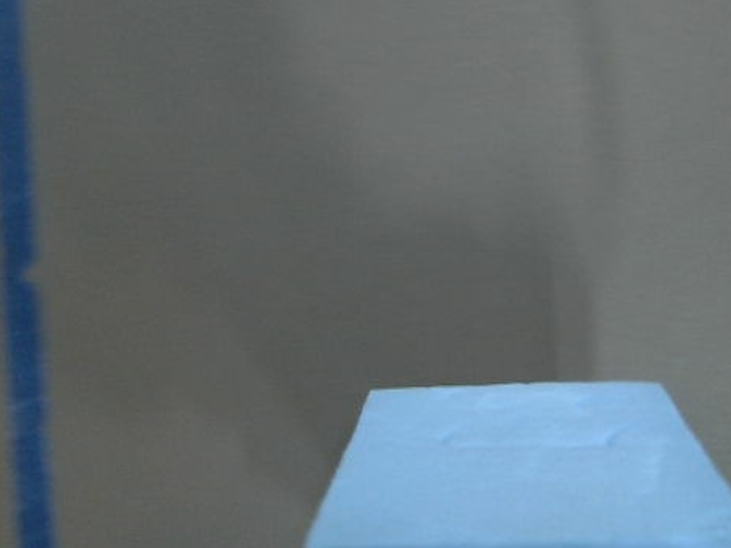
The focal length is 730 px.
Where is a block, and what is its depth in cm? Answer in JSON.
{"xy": [514, 467], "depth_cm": 11.8}
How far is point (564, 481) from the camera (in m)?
0.113
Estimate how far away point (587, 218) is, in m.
0.194
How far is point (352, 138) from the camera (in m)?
0.192
